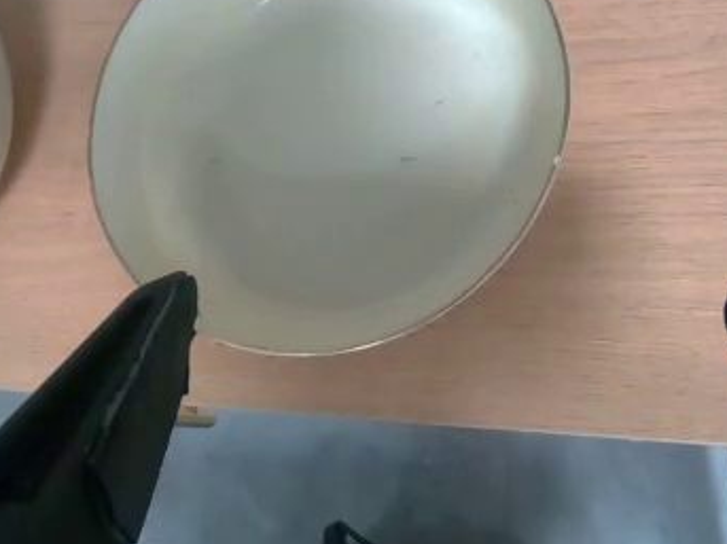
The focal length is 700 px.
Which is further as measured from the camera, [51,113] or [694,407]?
[51,113]

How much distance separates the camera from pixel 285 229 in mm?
231

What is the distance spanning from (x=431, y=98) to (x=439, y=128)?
0.011 metres

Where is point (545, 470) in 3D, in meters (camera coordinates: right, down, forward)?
(0.247, 0.268, 0.901)

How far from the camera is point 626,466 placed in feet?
2.876

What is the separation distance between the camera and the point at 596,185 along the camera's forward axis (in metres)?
0.209

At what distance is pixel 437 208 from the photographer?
0.719 feet

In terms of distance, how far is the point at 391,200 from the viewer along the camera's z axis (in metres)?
0.225

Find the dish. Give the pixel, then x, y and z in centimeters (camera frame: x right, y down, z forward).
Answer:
[333,136], at (-0.9, -4.6, 23.8)

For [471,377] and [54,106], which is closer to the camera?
[471,377]

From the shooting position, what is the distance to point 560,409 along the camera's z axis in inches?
7.48

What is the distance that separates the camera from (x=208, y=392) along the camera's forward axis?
8.66 inches

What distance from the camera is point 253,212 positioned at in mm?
236

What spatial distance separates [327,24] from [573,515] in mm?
805

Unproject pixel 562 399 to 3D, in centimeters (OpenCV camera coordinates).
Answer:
(5.7, 3.6, 19.1)

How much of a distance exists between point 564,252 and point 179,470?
0.942m

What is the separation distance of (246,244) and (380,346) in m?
0.058
